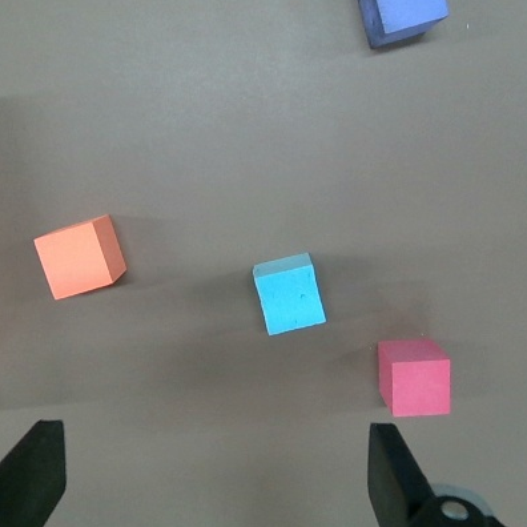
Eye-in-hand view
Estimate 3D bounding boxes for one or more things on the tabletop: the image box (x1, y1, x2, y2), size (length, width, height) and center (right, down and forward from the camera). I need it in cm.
orange cube: [35, 214, 126, 299], [6.7, 6.4, 6.1], [-17.8, -1.0, 51.4] cm
light blue cube: [253, 253, 326, 335], [6.6, 5.6, 6.2], [2.4, 2.5, 52.6] cm

